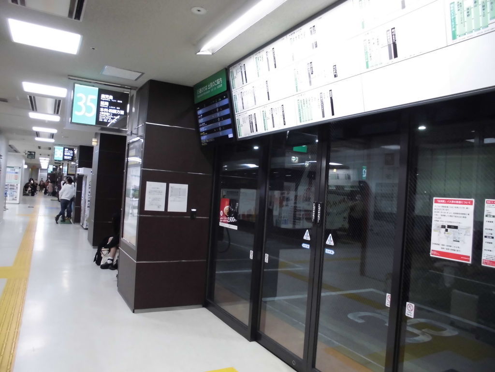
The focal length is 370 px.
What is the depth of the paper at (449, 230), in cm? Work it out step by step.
Edge pixels: (454, 197), (451, 260)
True span ≈ 37.4 cm
Span in the image = √((454 - 451)² + (260 - 197)²) = 63 px
Depth = focal length · true span / span in the image = 370 · 37.4 / 63 = 219.7 cm
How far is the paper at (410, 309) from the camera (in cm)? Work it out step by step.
Edge pixels: (410, 302), (409, 317)
True span ≈ 10.0 cm
Span in the image = √((410 - 409)² + (317 - 302)²) = 15 px
Depth = focal length · true span / span in the image = 370 · 10.0 / 15 = 246.7 cm
